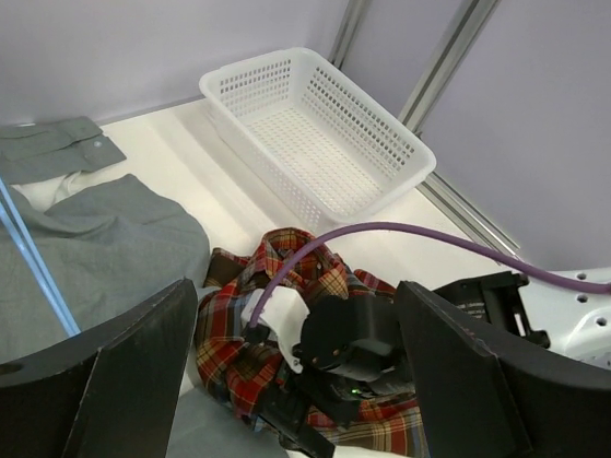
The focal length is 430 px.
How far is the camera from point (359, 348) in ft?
0.997

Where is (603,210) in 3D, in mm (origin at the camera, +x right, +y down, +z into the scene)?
(486, -30, 690)

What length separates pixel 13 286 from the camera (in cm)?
43.7

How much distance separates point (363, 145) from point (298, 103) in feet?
0.528

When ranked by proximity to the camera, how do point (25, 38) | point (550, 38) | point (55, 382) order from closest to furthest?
point (55, 382) → point (25, 38) → point (550, 38)

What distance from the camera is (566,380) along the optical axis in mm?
63

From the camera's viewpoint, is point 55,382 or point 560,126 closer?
point 55,382

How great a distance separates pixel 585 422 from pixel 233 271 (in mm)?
542

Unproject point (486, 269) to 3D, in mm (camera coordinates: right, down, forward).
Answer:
(317, 71, 743)

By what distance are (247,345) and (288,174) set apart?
0.244m

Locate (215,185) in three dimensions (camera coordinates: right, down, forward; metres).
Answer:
(-0.145, -0.070, 0.689)

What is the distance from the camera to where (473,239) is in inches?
30.66

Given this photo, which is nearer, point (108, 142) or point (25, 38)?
point (25, 38)

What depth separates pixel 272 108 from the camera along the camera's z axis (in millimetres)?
820

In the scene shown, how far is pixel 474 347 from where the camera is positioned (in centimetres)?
8.8

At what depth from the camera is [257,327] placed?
1.259 feet

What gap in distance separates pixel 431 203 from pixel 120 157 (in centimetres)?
54.7

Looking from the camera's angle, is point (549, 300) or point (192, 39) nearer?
point (549, 300)

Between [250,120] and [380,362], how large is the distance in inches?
22.82

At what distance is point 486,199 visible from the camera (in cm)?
83.0

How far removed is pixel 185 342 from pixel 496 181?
2.571 feet

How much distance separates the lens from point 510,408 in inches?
2.83

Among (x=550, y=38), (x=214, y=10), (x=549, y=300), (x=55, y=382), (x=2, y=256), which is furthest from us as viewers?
(x=214, y=10)
